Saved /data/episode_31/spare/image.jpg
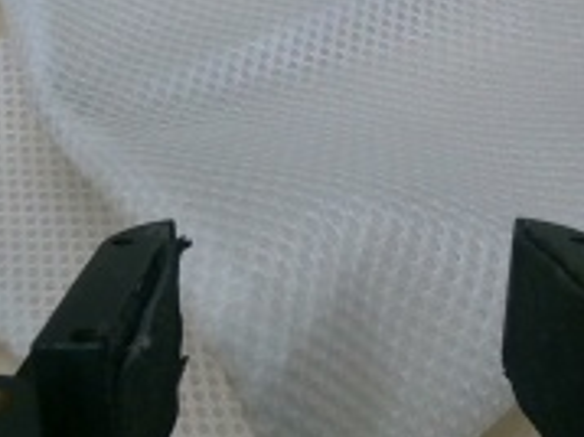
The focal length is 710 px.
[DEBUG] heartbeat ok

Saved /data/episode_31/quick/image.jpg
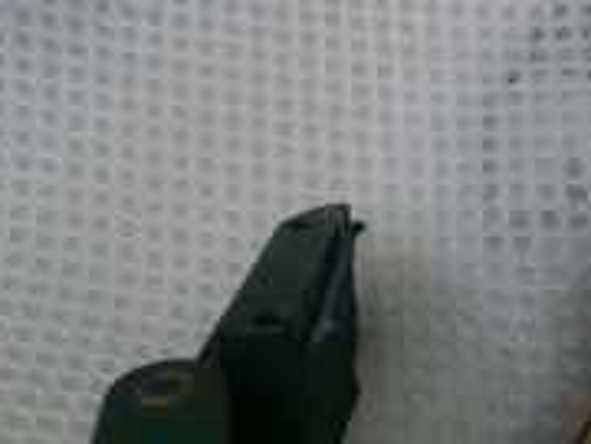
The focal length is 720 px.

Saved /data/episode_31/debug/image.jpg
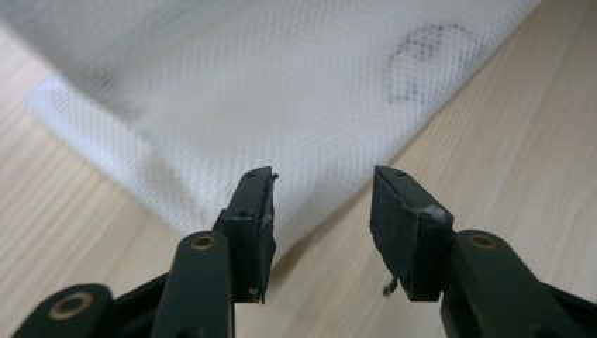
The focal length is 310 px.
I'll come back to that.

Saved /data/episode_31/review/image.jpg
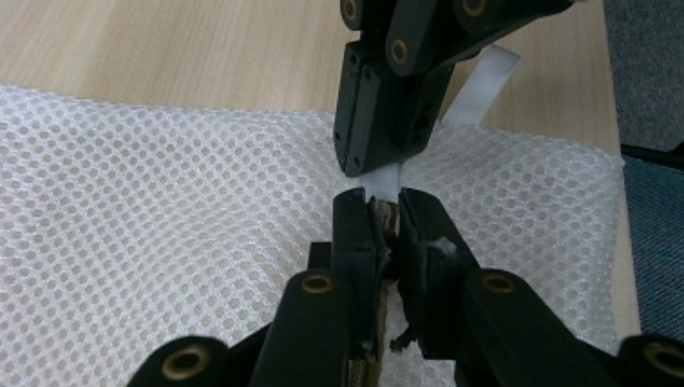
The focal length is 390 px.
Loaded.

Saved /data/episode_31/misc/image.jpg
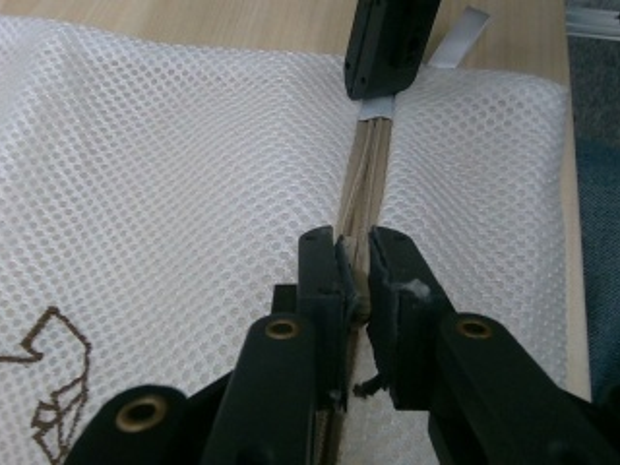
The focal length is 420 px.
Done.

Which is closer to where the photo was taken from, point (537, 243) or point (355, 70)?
point (537, 243)
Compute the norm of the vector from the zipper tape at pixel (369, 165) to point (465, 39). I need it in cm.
roughly 8 cm
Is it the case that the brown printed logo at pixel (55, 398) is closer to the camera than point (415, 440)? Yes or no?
no
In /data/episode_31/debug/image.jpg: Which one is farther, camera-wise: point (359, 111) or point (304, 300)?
point (359, 111)
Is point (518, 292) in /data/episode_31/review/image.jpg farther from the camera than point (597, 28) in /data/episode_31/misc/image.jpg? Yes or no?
no
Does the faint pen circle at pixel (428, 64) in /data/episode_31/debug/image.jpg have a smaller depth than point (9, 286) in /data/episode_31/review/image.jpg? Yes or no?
no
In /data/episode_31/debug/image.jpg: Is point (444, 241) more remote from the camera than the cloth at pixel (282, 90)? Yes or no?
no
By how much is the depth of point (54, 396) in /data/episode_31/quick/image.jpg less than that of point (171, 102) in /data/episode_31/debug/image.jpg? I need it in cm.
7 cm
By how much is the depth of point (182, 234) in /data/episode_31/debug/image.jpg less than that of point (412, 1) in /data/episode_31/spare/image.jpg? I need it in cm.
6 cm
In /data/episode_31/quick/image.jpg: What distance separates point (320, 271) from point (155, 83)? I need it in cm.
roughly 6 cm
